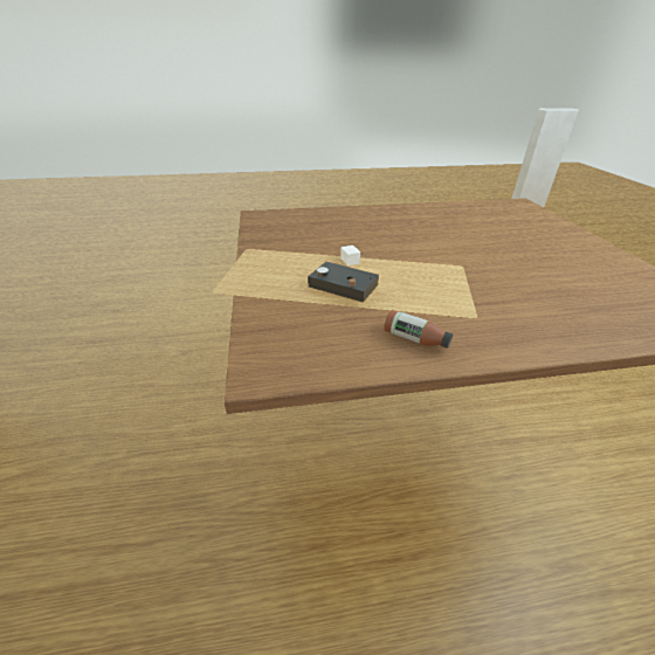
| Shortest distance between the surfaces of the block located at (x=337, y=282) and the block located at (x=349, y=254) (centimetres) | 5.7 cm |
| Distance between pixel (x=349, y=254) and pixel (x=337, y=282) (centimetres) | 14.8 cm |
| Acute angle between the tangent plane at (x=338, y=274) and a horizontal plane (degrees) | 0 deg |
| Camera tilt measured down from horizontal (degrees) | 37 deg |
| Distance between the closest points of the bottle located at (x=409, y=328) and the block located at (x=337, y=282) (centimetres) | 9.8 cm |
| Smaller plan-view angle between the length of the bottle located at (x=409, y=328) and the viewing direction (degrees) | 58 deg |
